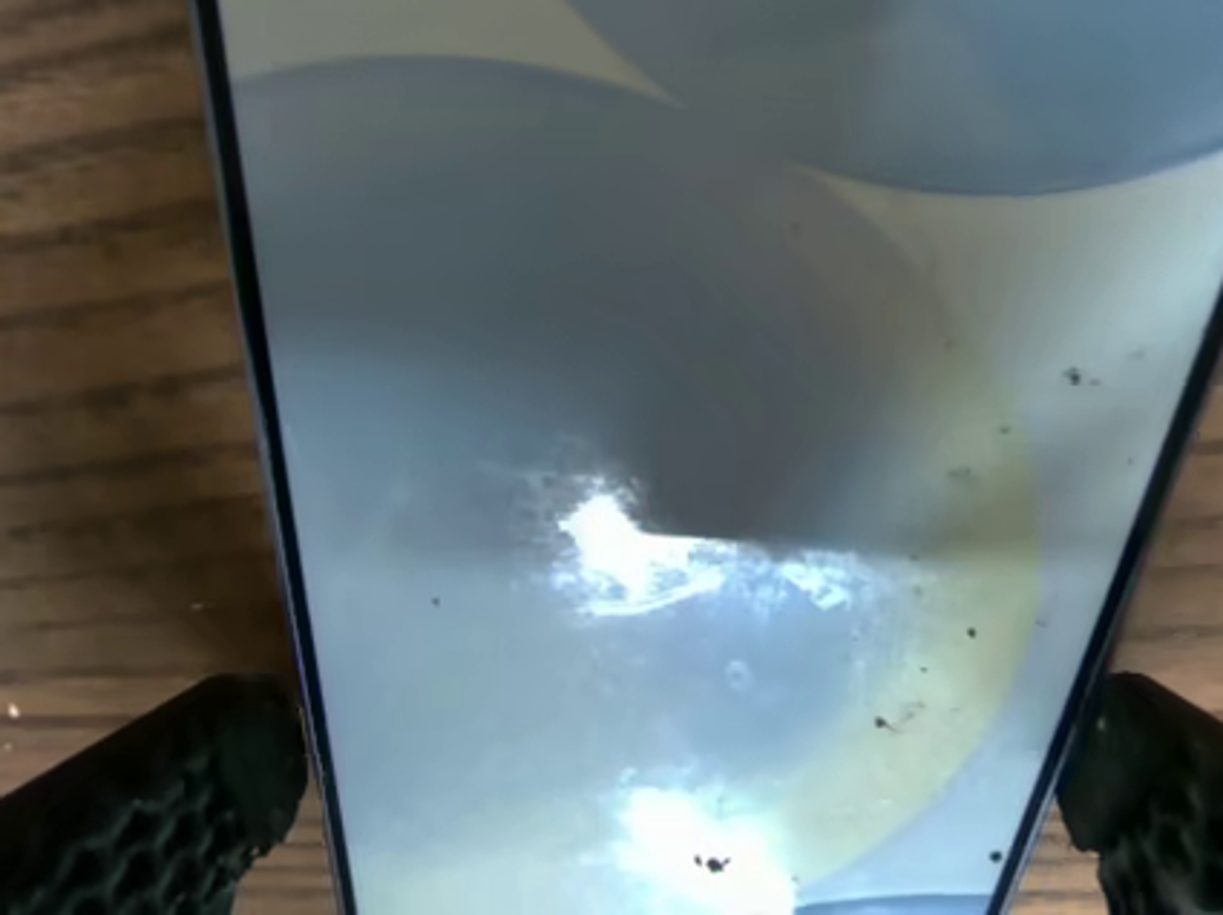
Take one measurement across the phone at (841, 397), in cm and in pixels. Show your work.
Real span ≈ 8.0 cm
Edges: (257, 397), (1201, 397)
Apparent span = 1201 - 257 = 944 px
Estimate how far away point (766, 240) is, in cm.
7.1
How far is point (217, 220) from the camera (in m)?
0.077
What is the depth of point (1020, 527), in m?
0.082
